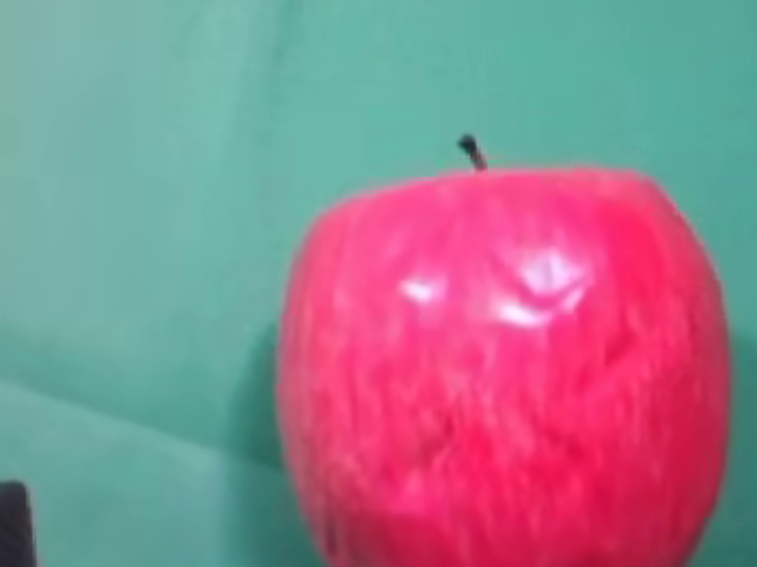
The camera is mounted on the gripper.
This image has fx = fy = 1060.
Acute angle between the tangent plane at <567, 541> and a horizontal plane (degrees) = 31 deg
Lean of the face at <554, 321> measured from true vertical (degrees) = 80 deg
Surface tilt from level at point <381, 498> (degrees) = 35 deg
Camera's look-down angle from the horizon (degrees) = 81 deg
